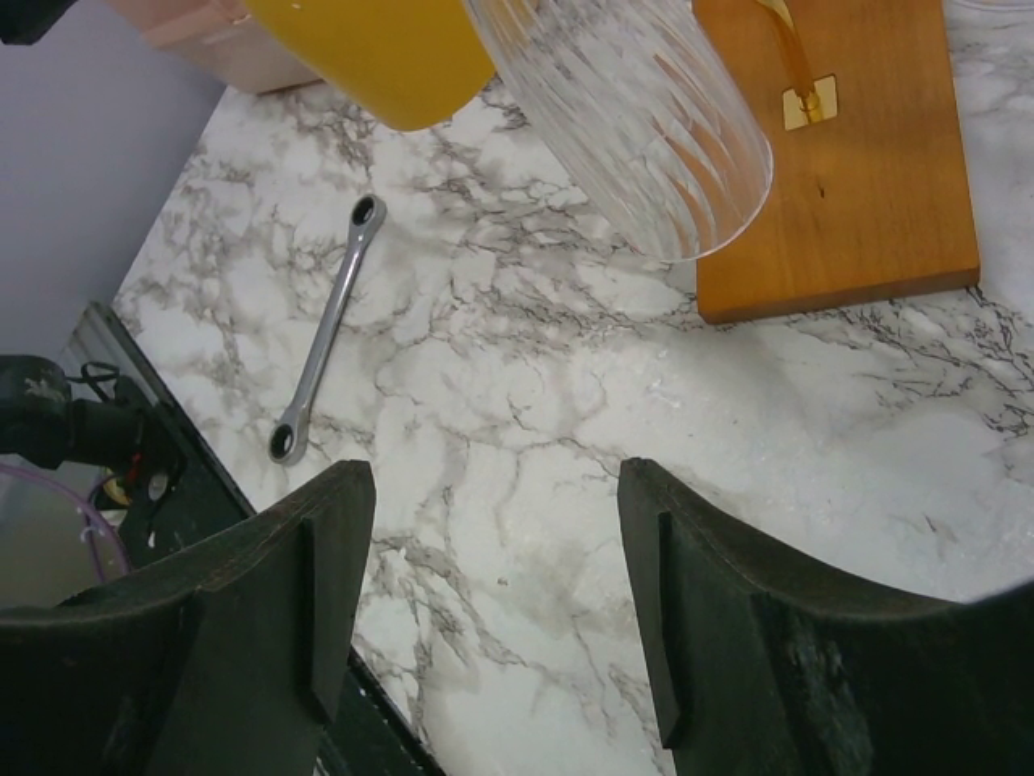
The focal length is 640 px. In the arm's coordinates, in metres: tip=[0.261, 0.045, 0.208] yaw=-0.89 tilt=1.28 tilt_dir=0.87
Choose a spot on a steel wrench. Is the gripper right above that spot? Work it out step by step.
Steel wrench: pixel (288, 437)
Spot straight below the gripper: (730, 550)
Error right in the picture ≈ -0.345 m
Error up in the picture ≈ 0.113 m
Picture right, in the arm's axes = (cos(yaw), sin(yaw)) = (cos(-0.89), sin(-0.89)) = (0.629, -0.777)
Picture up, in the arm's axes = (-sin(yaw), cos(yaw)) = (0.777, 0.629)
Move = error right × picture right + error up × picture up = -0.345 × (0.629, -0.777) + 0.113 × (0.777, 0.629) = (-0.129, 0.339) m
Target = tip + move = (0.261, 0.045) + (-0.129, 0.339) = (0.132, 0.384) m
Distance to move = √((-0.129)² + 0.339²) = 0.363 m
Lined up (within 0.02 m)? 0.363 ≥ 0.02, so no
